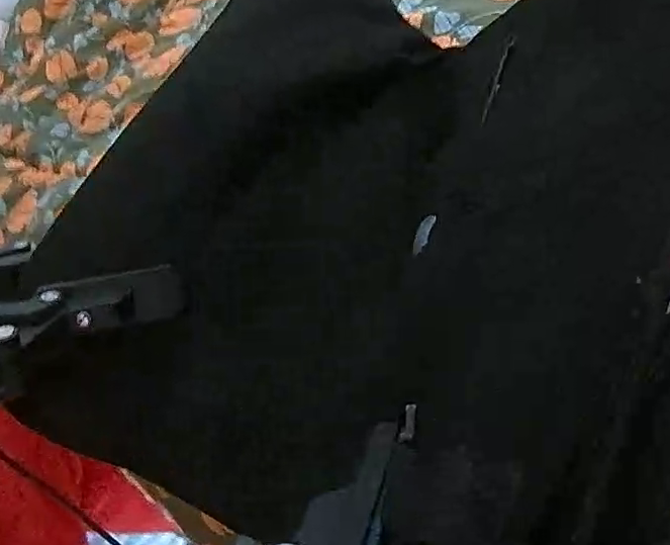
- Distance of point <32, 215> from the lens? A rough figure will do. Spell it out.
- Five hundred fifty-six millimetres
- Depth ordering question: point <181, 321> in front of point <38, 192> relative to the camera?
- Yes
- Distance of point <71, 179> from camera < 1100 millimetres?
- Yes
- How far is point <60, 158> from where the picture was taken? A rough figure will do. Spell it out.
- Six hundred millimetres
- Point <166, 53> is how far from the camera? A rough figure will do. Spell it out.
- Six hundred six millimetres
